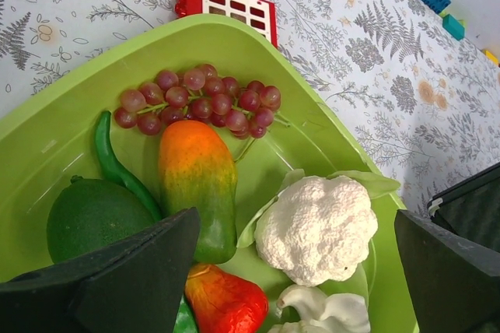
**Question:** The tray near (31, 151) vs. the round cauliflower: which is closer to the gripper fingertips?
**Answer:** The round cauliflower.

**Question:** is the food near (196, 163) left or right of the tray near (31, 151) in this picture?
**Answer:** Right.

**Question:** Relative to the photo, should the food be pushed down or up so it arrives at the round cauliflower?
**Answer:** Down.

